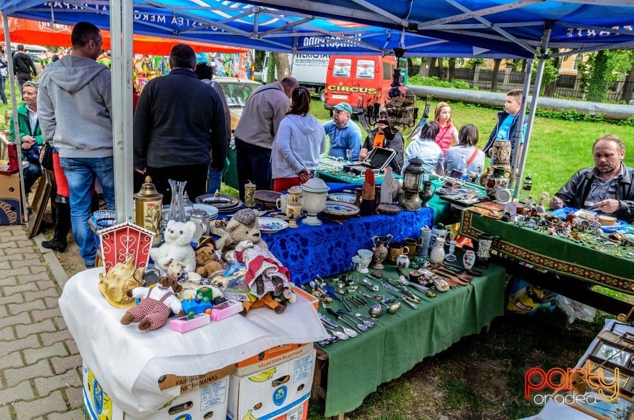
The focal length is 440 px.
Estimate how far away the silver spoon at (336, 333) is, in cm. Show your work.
Edge pixels: (324, 325), (348, 337)
Actual size parallel to the image plane ~ 14.4 cm
Size in the image = sqrt((348 - 324)**2 + (337 - 325)**2) = 27 px
Depth = focal length * actual size / size in the image = 440 * 14.4 / 27 = 234.7 cm
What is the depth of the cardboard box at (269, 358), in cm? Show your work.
Edge pixels: (233, 373), (313, 343)
Actual size parallel to the image plane ~ 35.6 cm
Size in the image = sqrt((313 - 233)**2 + (373 - 343)**2) = 85 px
Depth = focal length * actual size / size in the image = 440 * 35.6 / 85 = 184.3 cm
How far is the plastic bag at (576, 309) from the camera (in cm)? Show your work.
Edge pixels: (556, 302), (594, 317)
Actual size parallel to the image plane ~ 34.7 cm
Size in the image = sqrt((594 - 556)**2 + (317 - 302)**2) = 41 px
Depth = focal length * actual size / size in the image = 440 * 34.7 / 41 = 372.4 cm
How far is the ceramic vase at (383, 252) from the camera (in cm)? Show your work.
Edge pixels: (381, 236), (381, 269)
Actual size parallel to the image plane ~ 23.5 cm
Size in the image = 269 - 236 = 33 px
Depth = focal length * actual size / size in the image = 440 * 23.5 / 33 = 313.3 cm
